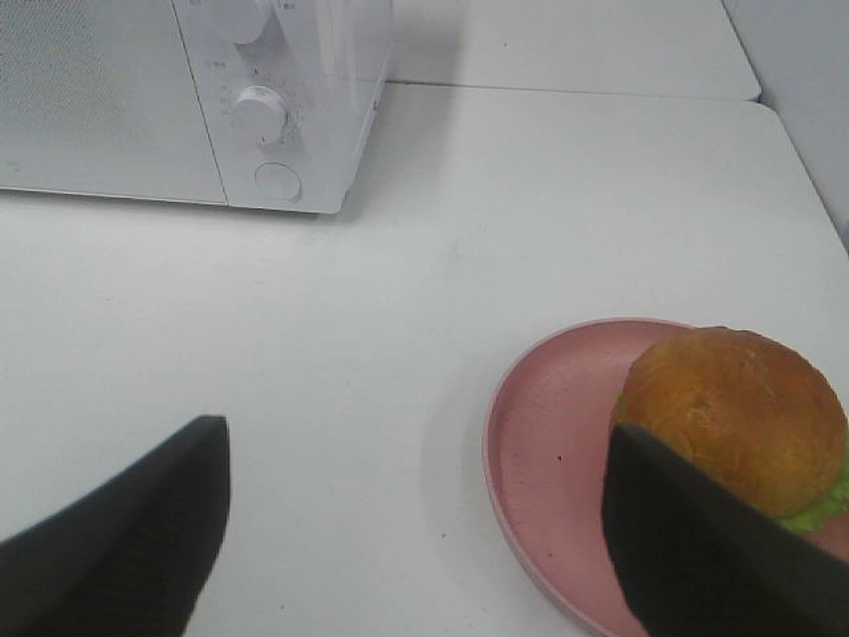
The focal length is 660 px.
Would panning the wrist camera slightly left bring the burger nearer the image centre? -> No
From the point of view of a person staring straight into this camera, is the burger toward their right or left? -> Left
